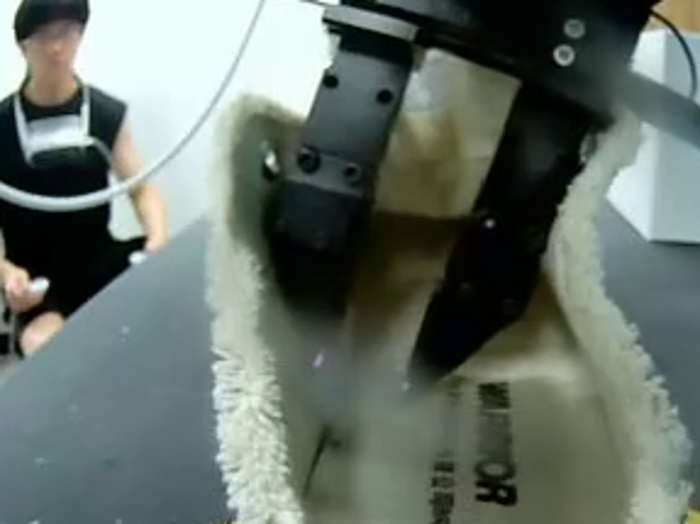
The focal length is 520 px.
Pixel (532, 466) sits 9.9 centimeters from the camera.
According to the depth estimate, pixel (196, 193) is 170.9 centimeters from the camera.
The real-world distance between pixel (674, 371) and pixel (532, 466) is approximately 10.1 centimeters.
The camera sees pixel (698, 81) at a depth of 25.4 centimeters.
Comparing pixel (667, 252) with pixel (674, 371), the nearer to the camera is pixel (674, 371).
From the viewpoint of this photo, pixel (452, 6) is 10.5 centimeters away.
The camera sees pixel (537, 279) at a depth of 12.1 centimeters.
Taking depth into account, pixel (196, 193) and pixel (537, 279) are 170.6 centimeters apart.
